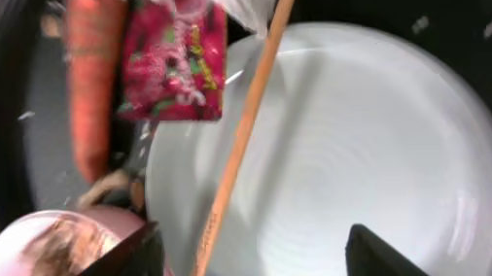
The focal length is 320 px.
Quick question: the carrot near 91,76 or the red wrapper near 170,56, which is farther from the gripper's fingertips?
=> the carrot
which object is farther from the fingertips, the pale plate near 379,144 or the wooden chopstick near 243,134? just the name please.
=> the pale plate
